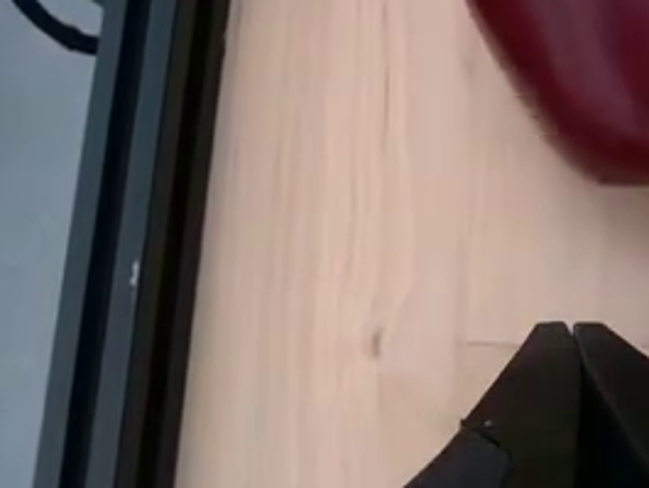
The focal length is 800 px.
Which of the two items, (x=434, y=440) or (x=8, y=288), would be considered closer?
(x=434, y=440)

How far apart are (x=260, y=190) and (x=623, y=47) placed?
0.100 meters

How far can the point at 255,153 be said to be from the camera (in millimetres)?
192

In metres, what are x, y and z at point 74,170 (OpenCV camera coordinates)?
(-0.373, -0.114, 1.335)

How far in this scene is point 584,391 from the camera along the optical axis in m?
0.080

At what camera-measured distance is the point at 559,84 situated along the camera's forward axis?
117mm

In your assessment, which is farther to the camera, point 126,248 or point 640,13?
point 126,248

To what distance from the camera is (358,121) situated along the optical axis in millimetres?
182

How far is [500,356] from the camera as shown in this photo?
15.8 centimetres

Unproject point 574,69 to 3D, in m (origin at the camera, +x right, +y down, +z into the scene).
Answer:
(0.037, -0.026, 0.115)

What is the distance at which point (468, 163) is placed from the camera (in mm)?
169

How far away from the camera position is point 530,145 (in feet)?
0.537

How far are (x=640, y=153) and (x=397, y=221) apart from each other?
0.221ft

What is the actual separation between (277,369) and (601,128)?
9.3cm

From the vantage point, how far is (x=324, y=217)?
18.1 centimetres

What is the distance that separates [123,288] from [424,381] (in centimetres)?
6.5

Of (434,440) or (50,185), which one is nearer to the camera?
(434,440)

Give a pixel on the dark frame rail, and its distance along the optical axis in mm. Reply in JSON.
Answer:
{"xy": [148, 150], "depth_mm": 182}
